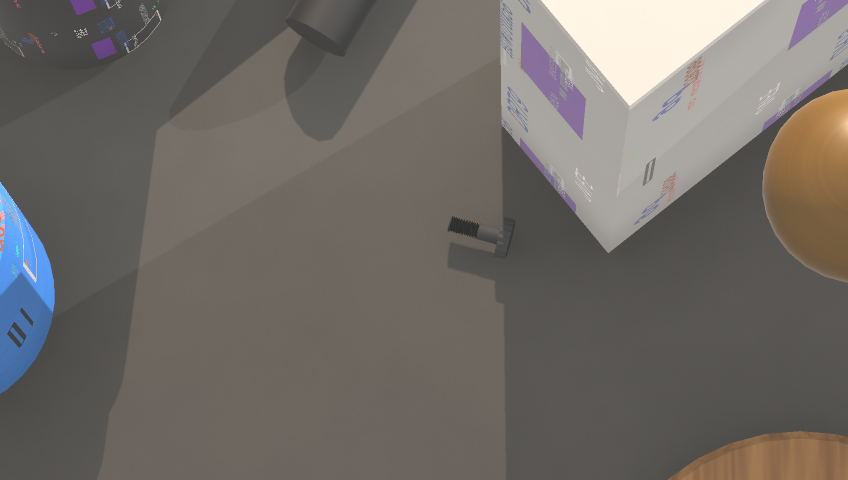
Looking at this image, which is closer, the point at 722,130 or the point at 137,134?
the point at 722,130

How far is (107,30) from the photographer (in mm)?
1117

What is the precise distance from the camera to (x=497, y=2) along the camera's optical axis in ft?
3.81

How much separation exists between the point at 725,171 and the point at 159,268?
20.4 cm

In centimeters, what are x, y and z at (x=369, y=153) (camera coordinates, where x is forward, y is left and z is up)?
(115.0, 1.9, 3.1)

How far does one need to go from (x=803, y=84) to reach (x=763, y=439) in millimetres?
124

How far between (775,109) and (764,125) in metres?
0.01

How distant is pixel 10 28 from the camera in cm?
111.4

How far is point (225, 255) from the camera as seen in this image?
1143 millimetres

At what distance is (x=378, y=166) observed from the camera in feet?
3.77

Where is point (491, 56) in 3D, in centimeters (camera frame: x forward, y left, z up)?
(115.6, -2.4, 6.6)

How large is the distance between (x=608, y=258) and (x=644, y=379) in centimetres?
4.5

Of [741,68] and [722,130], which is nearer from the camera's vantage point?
[741,68]

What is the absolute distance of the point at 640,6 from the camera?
3.091 feet

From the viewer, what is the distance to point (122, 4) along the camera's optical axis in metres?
1.10

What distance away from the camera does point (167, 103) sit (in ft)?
3.79

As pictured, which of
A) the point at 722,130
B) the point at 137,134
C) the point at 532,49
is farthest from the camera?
the point at 137,134
